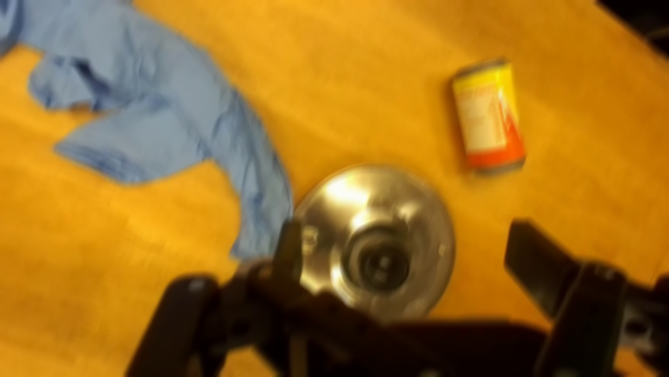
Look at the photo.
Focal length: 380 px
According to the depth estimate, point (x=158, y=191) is 7 inches from the camera.
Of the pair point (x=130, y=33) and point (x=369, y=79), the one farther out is point (x=369, y=79).
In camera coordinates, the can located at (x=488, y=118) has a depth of 7 inches.
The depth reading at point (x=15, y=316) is 7 inches.
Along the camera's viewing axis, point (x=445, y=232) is 8 inches out.
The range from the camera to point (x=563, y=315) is 3 inches.
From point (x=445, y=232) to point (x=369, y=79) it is 4 inches.
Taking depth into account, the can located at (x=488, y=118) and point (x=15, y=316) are 9 inches apart.
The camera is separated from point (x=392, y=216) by 8 inches.
